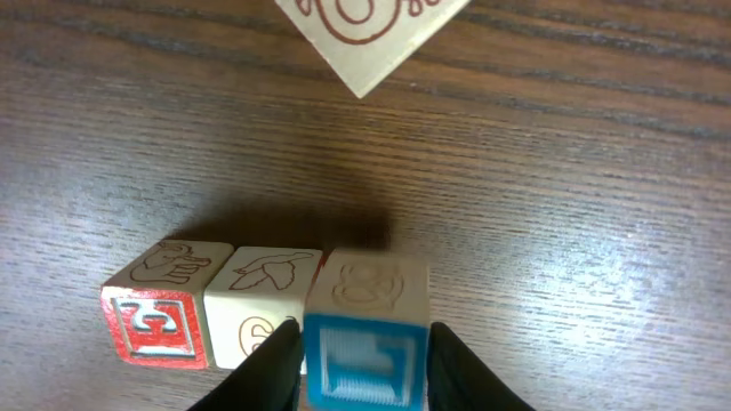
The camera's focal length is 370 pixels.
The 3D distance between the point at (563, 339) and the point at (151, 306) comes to 14.2 centimetres.
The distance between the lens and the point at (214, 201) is 12.8 centimetres.
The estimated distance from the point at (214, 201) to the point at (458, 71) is 9.0 centimetres.
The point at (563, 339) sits 13.7 centimetres from the camera.
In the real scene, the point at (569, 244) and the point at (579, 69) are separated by 5.6 centimetres, point to point.
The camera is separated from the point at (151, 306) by 10.9 centimetres.
